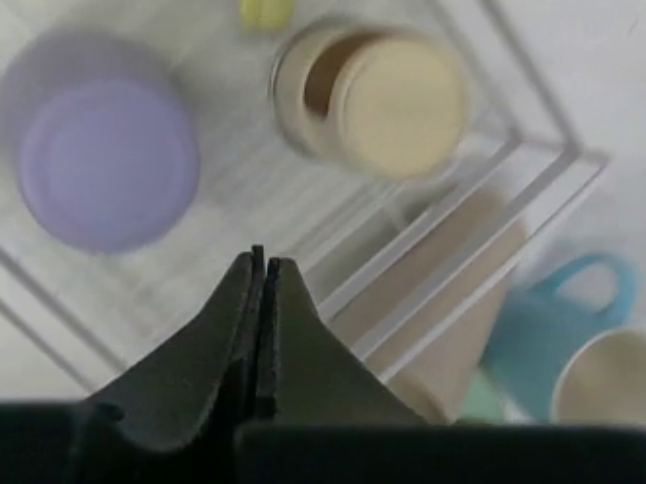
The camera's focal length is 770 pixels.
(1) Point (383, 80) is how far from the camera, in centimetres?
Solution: Approx. 32.4 centimetres.
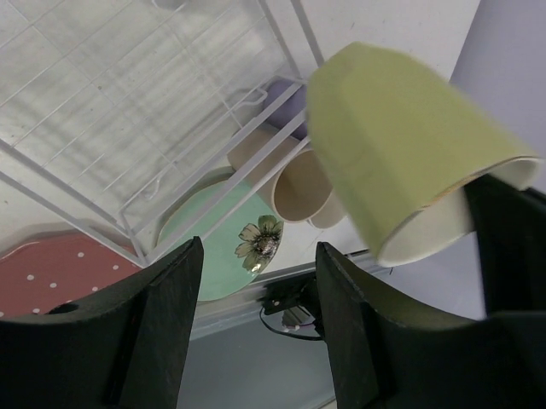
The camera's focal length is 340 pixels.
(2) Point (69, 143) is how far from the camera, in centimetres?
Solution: Approx. 32.0 centimetres.
